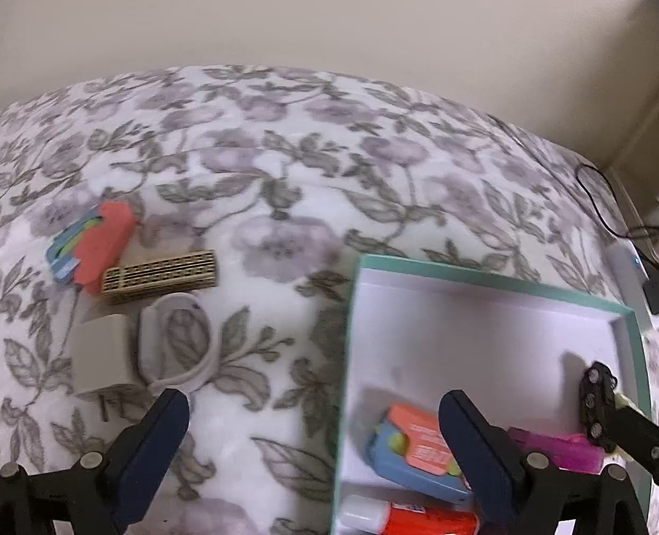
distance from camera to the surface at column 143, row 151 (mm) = 259
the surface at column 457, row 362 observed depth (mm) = 192
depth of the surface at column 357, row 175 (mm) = 267
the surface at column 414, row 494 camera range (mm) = 145
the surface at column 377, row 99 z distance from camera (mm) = 350
